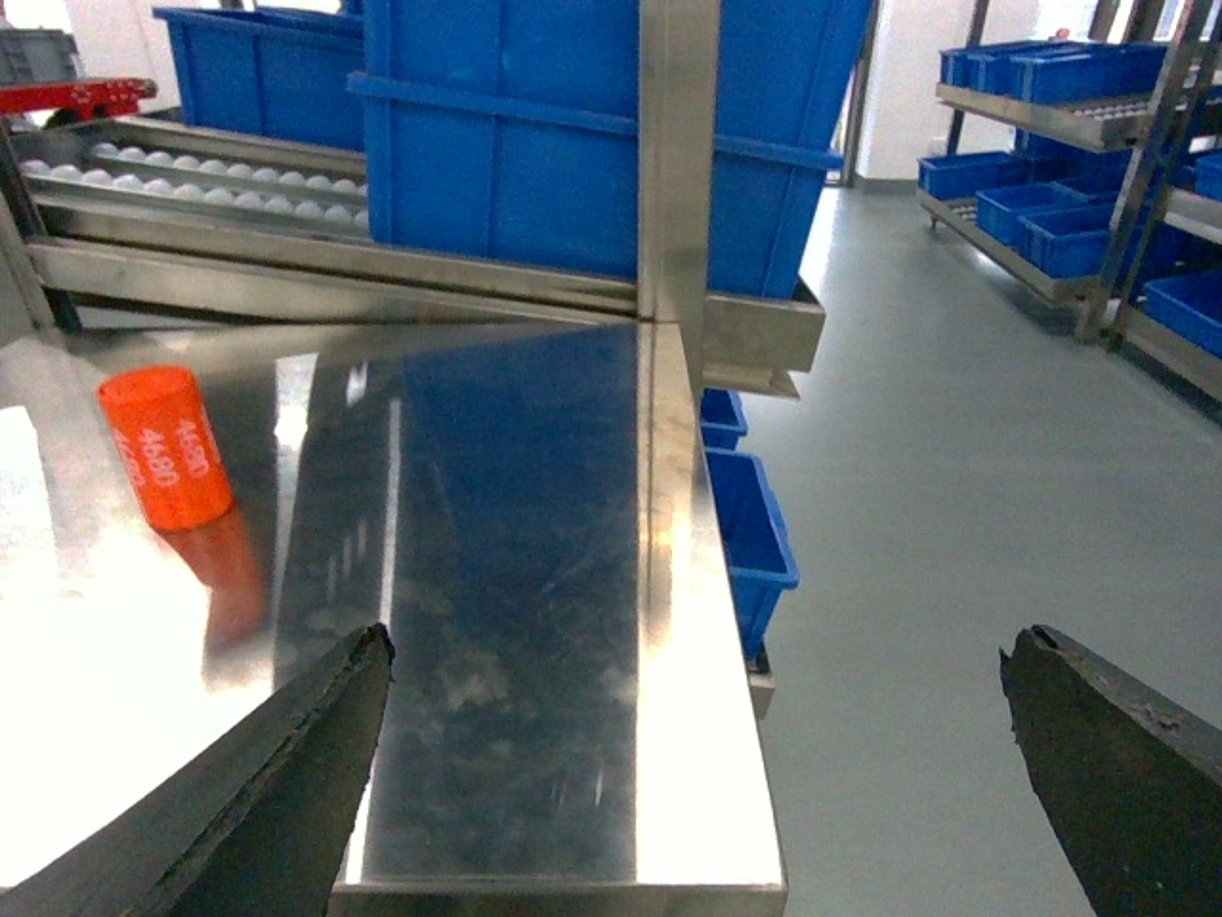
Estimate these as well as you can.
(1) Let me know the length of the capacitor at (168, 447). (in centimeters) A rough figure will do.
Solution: About 9 cm.
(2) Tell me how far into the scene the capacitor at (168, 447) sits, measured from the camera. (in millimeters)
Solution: About 411 mm.
